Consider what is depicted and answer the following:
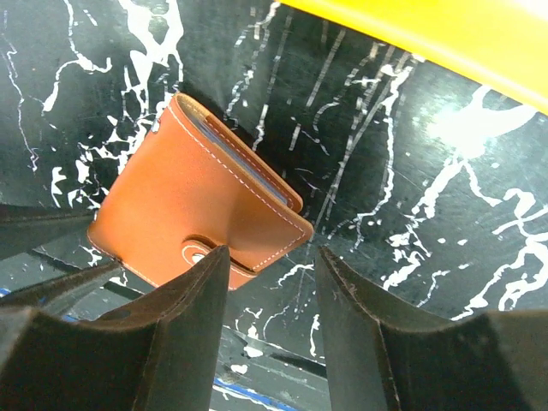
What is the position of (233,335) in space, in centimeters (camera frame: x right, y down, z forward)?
(-2.9, 9.0, 23.8)

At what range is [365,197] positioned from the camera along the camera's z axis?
5.73 inches

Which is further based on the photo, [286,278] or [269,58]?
[286,278]

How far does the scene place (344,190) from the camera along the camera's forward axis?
0.479ft

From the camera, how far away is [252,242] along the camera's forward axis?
0.504 ft

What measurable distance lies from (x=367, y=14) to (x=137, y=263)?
16.5cm

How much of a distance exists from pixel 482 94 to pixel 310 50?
0.060m

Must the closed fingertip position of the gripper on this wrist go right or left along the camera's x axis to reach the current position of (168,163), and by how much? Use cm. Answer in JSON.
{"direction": "left", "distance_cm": 4.3}

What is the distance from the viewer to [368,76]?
117 mm

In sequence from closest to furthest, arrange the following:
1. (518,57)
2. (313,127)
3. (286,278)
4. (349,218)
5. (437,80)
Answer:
(518,57) → (437,80) → (313,127) → (349,218) → (286,278)

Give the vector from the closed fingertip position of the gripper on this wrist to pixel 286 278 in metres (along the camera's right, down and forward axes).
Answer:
(0.008, 0.019, 0.038)

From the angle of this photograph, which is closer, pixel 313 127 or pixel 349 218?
pixel 313 127

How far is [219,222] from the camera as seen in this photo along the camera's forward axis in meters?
0.152

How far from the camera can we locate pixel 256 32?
11.8 cm

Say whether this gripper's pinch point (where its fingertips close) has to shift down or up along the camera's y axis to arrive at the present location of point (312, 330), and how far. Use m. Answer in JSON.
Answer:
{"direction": "down", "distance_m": 0.055}

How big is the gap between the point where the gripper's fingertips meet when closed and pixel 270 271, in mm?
41

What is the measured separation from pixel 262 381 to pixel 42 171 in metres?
0.216

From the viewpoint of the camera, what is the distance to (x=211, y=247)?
0.161m

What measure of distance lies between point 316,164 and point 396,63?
4.8 centimetres

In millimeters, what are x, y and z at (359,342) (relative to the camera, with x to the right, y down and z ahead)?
(19, 30, 75)

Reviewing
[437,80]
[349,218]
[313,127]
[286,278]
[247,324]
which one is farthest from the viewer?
[247,324]

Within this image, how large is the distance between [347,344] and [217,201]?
0.082m

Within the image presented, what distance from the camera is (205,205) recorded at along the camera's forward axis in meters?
0.148

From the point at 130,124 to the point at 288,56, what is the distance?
80 millimetres

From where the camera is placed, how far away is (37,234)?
16.9cm

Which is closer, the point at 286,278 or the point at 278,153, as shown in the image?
the point at 278,153

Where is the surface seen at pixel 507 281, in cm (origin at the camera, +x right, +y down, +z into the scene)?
(10.6, 3.3, 15.2)
